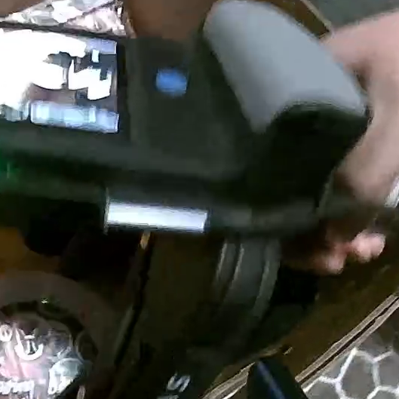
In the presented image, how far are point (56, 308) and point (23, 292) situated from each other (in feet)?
0.06

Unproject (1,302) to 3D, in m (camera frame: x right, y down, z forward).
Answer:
(-0.103, 0.053, 0.224)

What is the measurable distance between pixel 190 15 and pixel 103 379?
0.25 meters

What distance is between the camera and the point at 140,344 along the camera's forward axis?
0.444 feet

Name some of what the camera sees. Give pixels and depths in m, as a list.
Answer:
- round pink sewing box [18,378]: 0.210 m

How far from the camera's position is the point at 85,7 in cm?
36.5

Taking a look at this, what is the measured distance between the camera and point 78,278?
27.2 cm

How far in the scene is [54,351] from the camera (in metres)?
0.22

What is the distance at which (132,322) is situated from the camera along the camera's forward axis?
5.96 inches

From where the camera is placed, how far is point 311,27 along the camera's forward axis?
9.18 inches

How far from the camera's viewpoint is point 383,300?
18.8cm

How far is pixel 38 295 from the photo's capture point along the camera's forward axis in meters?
0.23

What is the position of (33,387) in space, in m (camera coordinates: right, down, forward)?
(-0.082, 0.095, 0.211)
